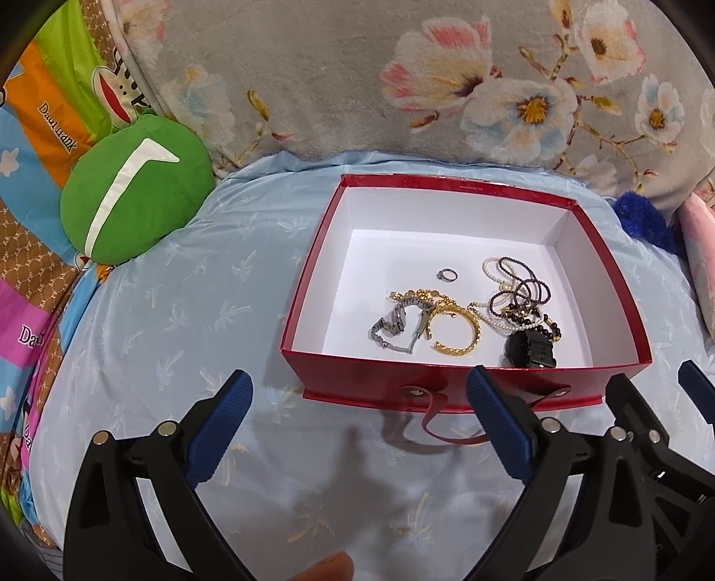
the dark red strap at (436, 402) distance from viewpoint - 17.4 cm
estimated 3D distance, the silver watch at (395, 327) to the black watch at (529, 350) - 13.0 cm
distance camera to the silver watch at (395, 327) - 26.4 cm
the green round cushion at (134, 192) depth estimate - 36.9 cm
